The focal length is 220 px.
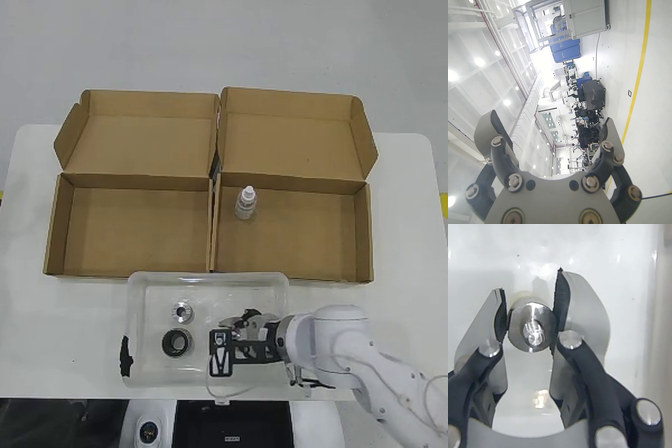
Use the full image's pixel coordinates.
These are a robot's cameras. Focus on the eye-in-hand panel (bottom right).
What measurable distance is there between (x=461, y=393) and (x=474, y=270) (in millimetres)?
103

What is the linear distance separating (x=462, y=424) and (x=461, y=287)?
0.112 m

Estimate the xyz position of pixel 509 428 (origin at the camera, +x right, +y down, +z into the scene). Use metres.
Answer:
(-0.041, 0.072, 0.188)

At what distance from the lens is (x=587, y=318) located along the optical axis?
10.3 cm

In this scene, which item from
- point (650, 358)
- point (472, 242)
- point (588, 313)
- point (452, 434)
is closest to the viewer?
point (452, 434)

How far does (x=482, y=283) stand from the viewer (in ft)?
0.500

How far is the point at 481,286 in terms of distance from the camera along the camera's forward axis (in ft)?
0.501

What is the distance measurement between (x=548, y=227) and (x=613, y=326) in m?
0.091

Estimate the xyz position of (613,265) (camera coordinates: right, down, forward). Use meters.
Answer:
(0.040, -0.053, 0.165)

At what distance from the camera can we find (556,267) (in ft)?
0.520

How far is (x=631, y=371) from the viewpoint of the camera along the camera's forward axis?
7.57 inches

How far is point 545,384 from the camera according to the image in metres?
0.183

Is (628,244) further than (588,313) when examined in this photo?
Yes

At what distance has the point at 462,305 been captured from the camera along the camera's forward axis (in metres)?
0.154

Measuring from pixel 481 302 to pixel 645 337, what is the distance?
130mm

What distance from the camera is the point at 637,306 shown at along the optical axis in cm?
17.8

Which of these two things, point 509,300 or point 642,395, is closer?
point 509,300
